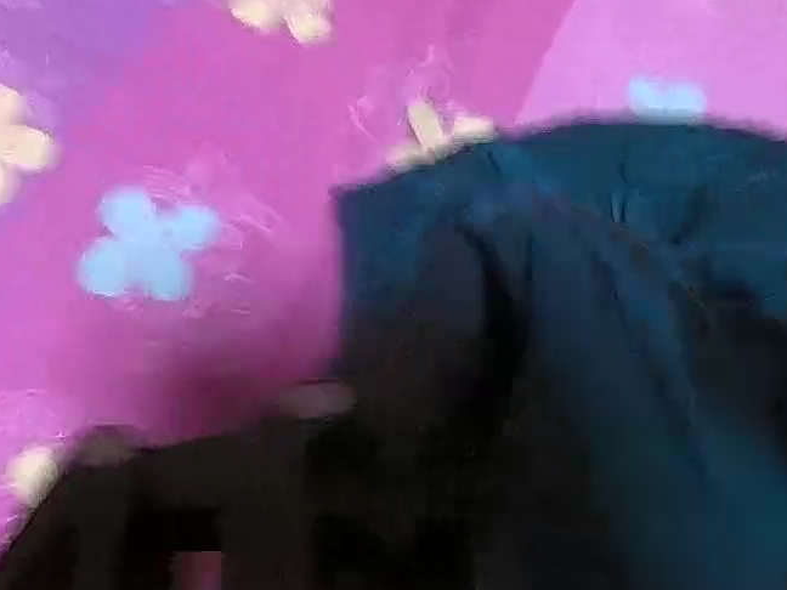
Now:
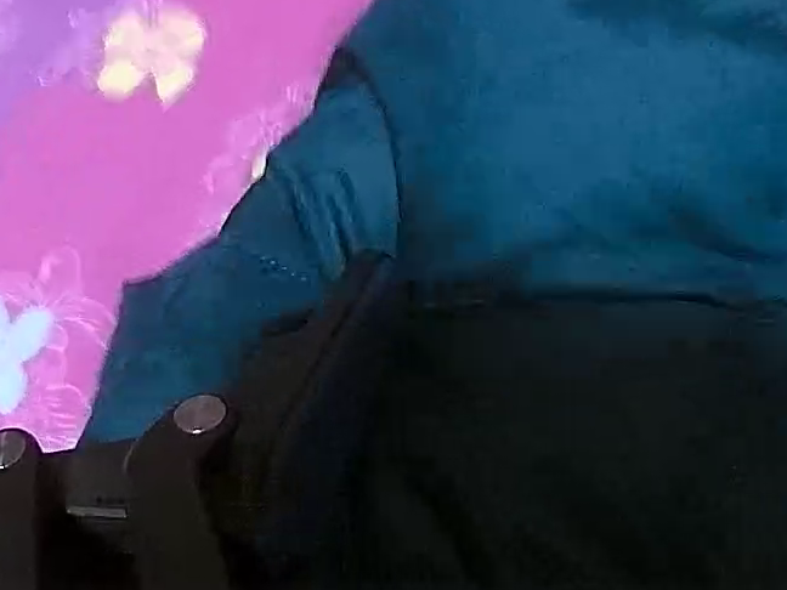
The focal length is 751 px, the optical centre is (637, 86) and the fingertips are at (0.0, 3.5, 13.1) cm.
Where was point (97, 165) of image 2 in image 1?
[238, 86]
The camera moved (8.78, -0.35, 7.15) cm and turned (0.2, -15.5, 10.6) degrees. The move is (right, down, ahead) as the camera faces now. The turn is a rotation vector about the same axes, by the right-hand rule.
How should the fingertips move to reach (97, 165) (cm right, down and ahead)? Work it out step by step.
Same point in image 1: (238, 86)
Lens distortion: too large to triangulate
Estimated depth ≈ 16.8 cm
Right of the camera ≈ -15.0 cm
Down from the camera ≈ 2.2 cm
Offset = (right, down, depth) - fingertips = (-15.0, 2.2, 16.8) - (0.0, 3.5, 13.1) = (-15.0, -1.3, 3.7) cm
Would the fingertips close on that exact spot? no
